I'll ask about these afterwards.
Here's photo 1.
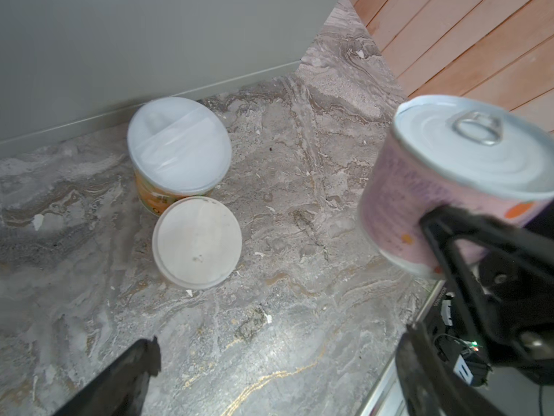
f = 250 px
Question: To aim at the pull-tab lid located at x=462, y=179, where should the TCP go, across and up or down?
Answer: 7.5cm right; 5.3cm up

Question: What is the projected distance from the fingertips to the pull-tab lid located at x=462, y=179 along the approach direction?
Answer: roughly 2.9cm

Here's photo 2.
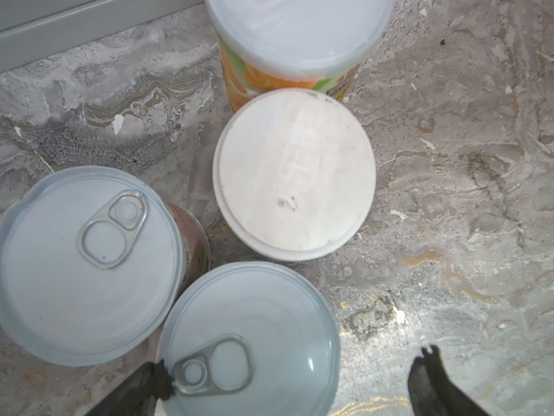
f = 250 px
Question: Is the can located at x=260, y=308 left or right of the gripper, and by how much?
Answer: 0.8cm left

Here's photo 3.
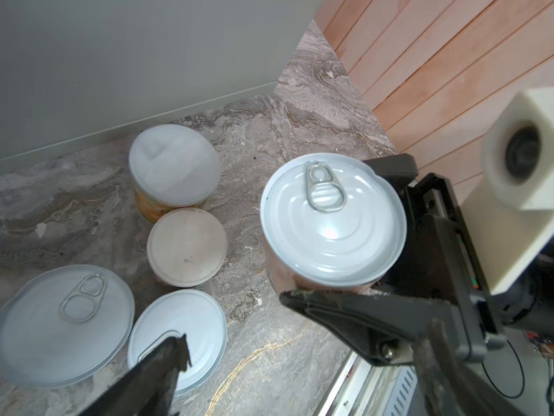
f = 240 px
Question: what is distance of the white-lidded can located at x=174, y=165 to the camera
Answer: roughly 21.2cm

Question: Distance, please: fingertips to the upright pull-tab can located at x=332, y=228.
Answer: roughly 5.4cm

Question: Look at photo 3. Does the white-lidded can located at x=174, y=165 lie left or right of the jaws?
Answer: left

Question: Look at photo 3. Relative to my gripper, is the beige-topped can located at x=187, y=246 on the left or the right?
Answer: left

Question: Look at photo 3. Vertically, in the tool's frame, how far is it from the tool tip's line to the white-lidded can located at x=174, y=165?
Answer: 2.6cm up

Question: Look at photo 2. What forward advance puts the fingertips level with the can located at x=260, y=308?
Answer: roughly 2.1cm

